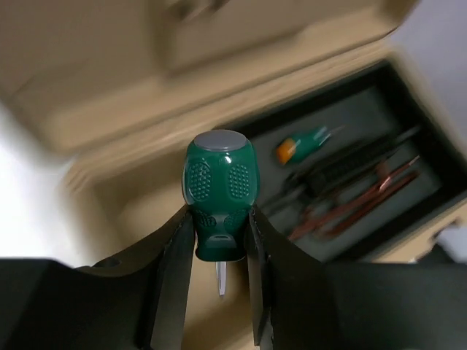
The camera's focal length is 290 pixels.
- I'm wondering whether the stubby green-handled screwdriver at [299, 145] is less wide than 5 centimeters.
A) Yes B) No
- A
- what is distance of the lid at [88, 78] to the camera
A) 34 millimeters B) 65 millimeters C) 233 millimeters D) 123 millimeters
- C
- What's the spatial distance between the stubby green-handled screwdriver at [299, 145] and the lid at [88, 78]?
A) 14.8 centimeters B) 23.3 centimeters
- B
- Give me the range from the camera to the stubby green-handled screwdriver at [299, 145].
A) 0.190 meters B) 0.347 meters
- B
